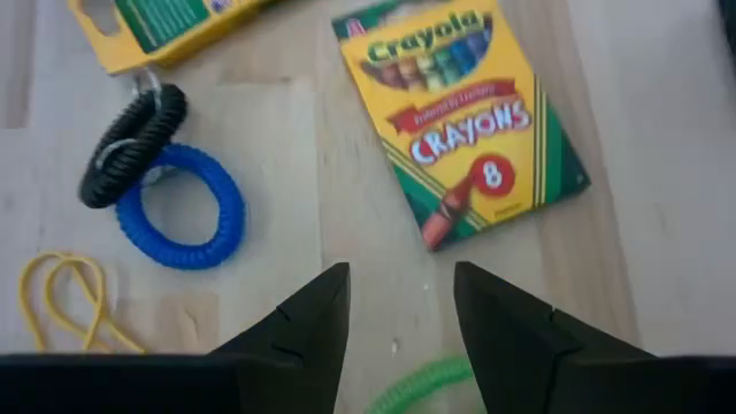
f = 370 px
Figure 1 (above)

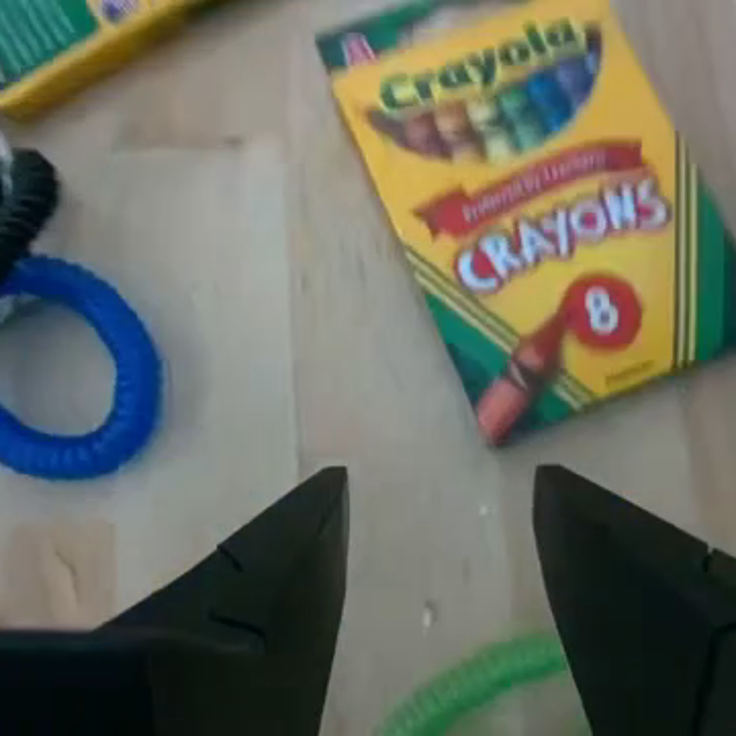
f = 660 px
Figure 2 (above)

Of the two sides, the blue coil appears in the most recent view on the left.
